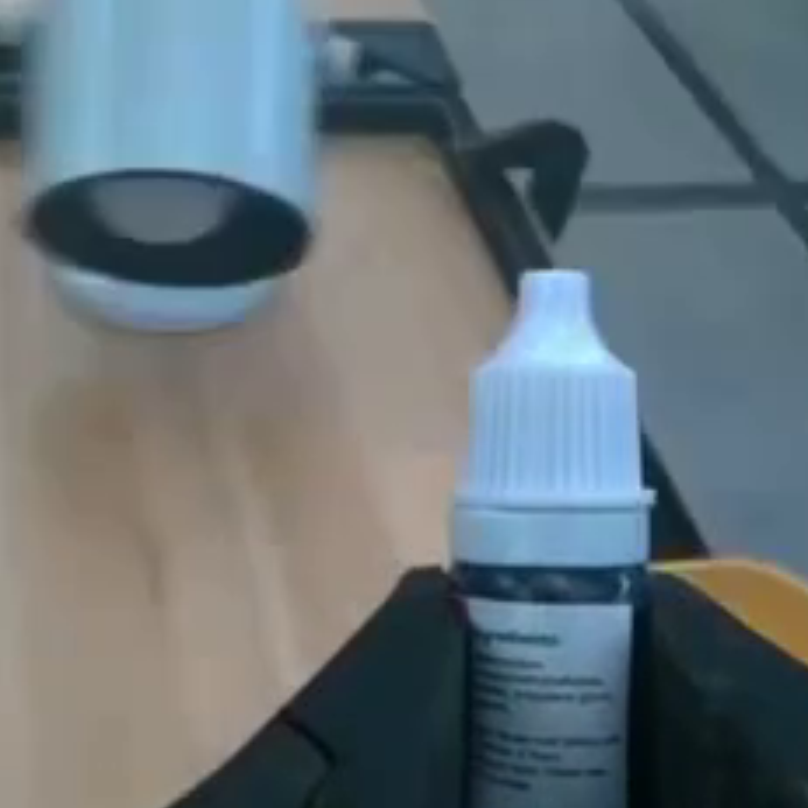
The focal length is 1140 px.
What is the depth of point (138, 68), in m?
0.385
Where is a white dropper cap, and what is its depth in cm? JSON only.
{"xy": [557, 390], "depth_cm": 9.7}
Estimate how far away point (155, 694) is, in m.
0.383
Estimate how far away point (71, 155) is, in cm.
38.5
